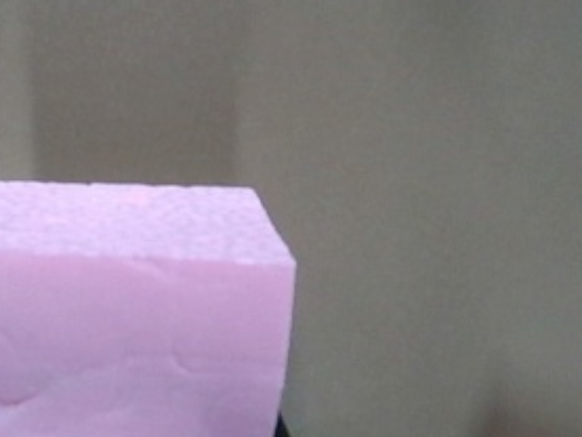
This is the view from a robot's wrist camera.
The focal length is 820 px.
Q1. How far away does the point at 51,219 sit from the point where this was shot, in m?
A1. 0.14 m

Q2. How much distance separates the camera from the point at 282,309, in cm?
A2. 12 cm

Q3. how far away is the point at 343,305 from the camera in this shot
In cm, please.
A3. 26 cm

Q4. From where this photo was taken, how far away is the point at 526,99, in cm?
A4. 25 cm

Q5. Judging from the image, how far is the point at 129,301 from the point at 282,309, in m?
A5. 0.02 m

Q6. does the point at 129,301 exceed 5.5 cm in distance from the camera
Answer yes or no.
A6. Yes

